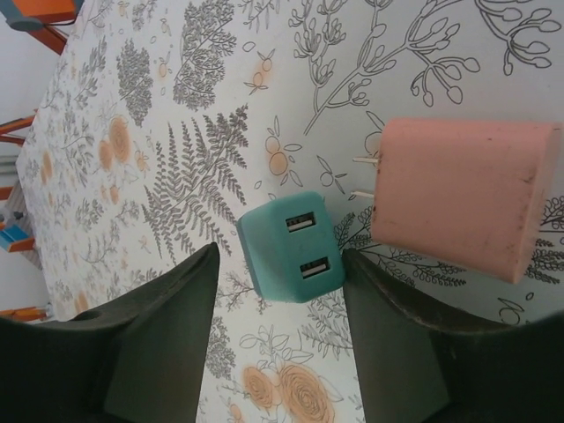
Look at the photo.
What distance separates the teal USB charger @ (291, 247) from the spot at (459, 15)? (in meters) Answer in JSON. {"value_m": 0.095}
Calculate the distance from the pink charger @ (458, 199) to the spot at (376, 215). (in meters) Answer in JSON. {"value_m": 0.025}
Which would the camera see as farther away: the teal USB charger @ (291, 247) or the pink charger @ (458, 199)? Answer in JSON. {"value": "teal USB charger"}
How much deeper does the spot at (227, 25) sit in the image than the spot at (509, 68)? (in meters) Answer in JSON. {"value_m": 0.081}
